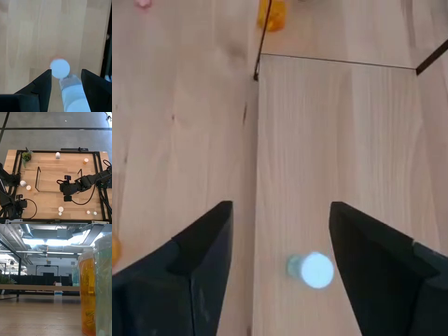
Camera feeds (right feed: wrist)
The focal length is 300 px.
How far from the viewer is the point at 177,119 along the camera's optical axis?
365 millimetres

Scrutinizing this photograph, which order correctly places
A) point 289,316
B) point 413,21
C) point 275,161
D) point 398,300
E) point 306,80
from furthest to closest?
point 413,21
point 306,80
point 275,161
point 289,316
point 398,300

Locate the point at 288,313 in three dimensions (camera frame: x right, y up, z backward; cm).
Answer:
(0.8, -13.6, -28.8)

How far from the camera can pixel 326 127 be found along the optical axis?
13.76 inches

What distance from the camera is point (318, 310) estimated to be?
294 mm

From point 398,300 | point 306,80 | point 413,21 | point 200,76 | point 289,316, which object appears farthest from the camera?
point 413,21

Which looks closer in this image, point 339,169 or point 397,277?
point 397,277

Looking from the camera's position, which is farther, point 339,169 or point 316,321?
point 339,169

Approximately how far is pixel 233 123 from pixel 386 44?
259 millimetres

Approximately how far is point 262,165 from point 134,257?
6.66 inches

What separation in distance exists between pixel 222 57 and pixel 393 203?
0.915ft

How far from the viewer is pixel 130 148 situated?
34.5 centimetres

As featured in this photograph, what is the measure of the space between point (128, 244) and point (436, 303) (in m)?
0.33

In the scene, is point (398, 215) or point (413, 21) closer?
point (398, 215)

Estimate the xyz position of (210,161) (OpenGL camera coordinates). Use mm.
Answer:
(-84, 7, -359)

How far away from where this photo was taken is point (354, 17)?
0.46 metres

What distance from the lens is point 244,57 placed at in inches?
16.01

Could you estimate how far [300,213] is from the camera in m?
0.32

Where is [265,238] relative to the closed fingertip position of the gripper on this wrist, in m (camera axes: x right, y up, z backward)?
(-0.016, -0.052, -0.193)

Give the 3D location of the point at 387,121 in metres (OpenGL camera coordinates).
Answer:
(0.125, 0.054, -0.366)

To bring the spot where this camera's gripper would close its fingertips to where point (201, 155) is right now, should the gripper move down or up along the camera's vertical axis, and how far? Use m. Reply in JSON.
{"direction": "up", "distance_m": 0.033}

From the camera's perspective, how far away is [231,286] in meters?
0.33

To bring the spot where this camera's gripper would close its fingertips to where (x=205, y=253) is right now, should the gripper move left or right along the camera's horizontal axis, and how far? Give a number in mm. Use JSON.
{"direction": "left", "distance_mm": 17}

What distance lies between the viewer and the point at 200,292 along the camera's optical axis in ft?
0.21

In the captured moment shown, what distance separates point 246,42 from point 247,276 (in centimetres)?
30.3

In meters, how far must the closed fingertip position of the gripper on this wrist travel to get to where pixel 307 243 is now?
0.21

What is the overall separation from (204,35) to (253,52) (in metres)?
0.07
